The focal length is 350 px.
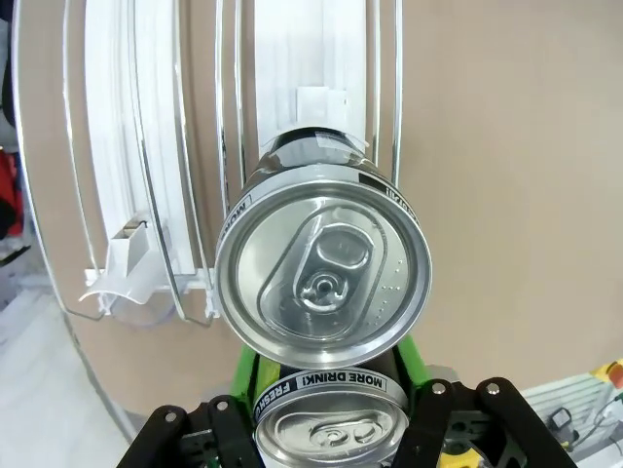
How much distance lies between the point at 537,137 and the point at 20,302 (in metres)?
1.799

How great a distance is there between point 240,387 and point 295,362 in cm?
2.9

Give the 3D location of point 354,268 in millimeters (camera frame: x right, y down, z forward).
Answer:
(10, 7, 83)

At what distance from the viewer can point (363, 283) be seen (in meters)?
0.084

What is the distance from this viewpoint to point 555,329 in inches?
11.24

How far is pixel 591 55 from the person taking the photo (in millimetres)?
182

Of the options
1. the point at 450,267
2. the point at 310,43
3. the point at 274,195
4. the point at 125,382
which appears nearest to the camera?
the point at 274,195

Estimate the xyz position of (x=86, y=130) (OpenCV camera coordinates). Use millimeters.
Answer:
(-154, -75, 199)

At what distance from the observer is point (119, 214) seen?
0.220 m

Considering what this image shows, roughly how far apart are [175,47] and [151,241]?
0.127m

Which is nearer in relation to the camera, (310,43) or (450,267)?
(310,43)

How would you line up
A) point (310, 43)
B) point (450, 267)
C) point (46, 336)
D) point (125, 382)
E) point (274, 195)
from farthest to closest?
point (46, 336) → point (125, 382) → point (450, 267) → point (310, 43) → point (274, 195)

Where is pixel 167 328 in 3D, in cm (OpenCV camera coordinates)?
(-11.9, 7.3, 27.0)

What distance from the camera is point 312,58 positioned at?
0.609 feet

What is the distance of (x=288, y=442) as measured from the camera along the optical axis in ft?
0.334

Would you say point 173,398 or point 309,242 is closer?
point 309,242

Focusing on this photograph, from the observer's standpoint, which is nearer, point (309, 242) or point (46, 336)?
point (309, 242)

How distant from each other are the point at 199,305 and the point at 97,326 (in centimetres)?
10.8

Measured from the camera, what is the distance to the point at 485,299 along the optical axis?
266mm

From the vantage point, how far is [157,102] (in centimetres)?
19.3

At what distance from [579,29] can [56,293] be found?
0.480m

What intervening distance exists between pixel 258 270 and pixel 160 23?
182mm

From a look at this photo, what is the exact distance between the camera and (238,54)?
186 millimetres
